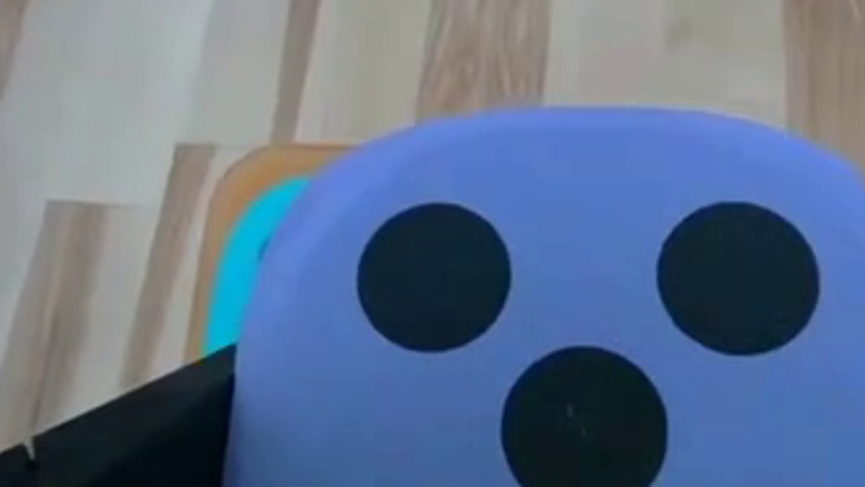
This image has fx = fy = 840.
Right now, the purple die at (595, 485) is 1.2 inches from the gripper tips.
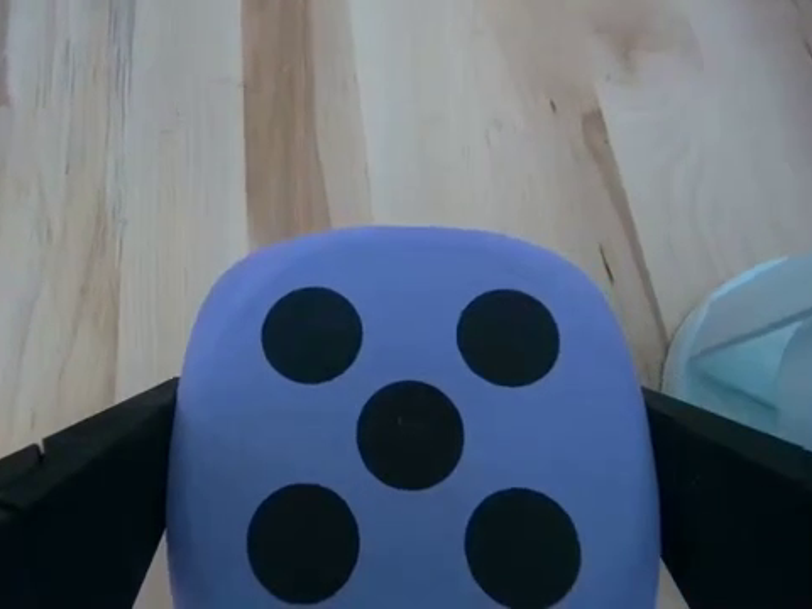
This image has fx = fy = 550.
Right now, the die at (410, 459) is 1.2 inches from the gripper tips.
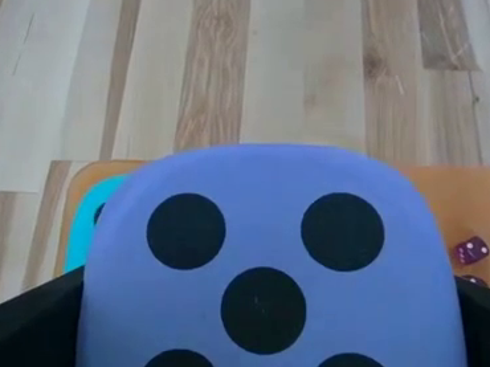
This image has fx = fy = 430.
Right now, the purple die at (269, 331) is 1.1 inches from the gripper tips.
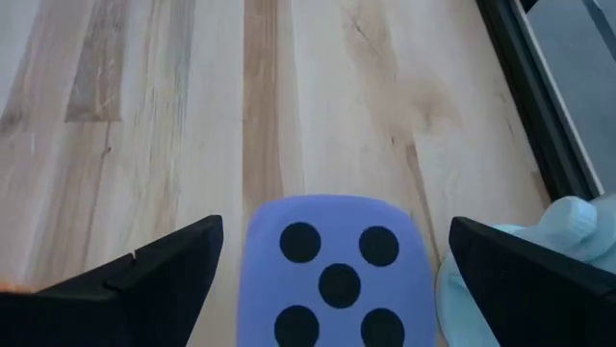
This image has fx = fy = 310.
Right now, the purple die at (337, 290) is 1.2 inches from the gripper tips.
